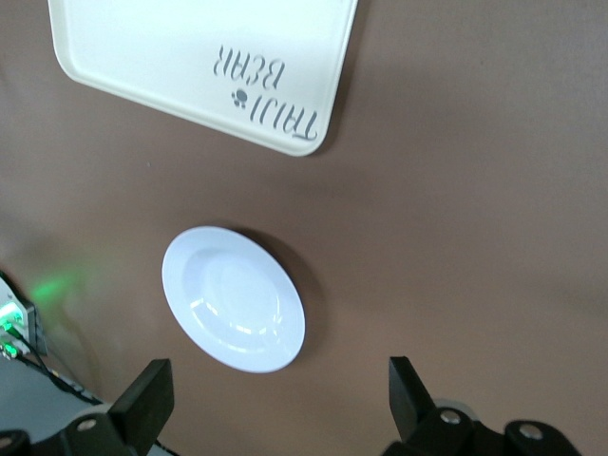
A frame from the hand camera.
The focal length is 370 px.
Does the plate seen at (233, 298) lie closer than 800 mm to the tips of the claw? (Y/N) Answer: Y
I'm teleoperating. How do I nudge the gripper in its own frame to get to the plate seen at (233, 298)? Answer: left: 87 mm; down: 75 mm; forward: 338 mm
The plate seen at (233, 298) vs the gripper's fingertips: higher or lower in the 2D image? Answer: higher
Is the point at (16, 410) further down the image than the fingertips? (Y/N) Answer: Y
